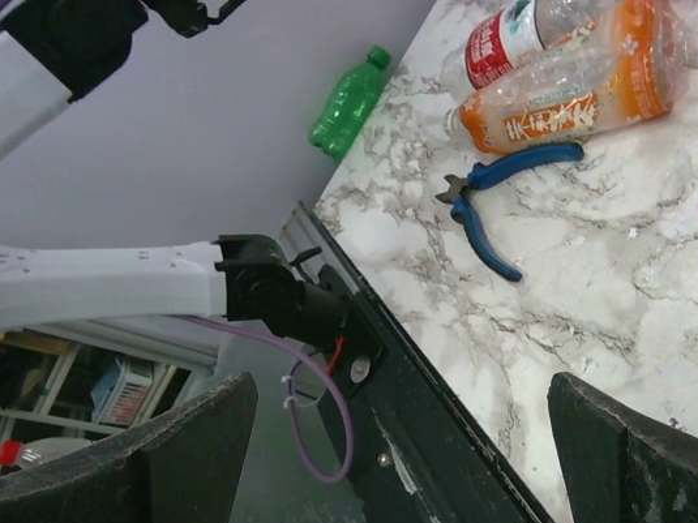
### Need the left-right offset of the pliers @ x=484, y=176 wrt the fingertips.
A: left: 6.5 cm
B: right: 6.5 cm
B

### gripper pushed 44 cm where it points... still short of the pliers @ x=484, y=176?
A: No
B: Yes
A

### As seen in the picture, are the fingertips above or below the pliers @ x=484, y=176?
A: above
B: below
B

